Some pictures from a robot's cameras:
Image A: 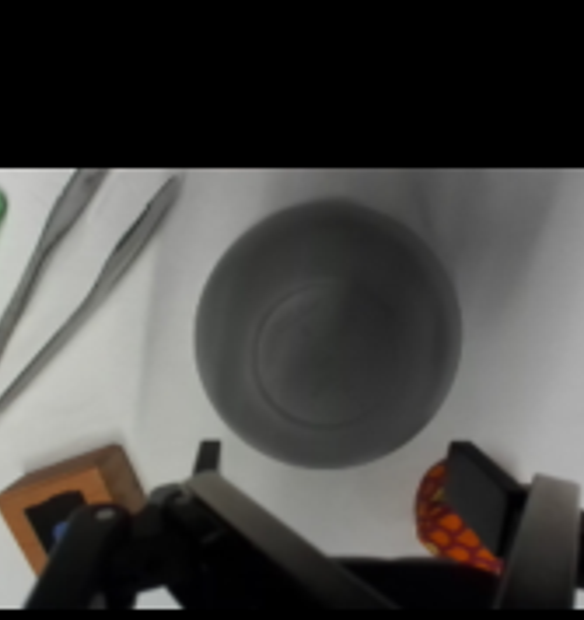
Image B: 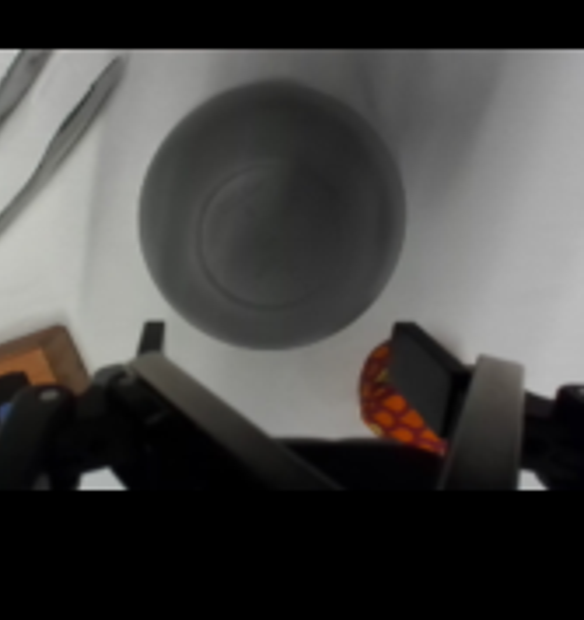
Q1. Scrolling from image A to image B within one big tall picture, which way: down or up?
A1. down

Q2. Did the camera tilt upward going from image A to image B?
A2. no

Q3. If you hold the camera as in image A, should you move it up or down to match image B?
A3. down

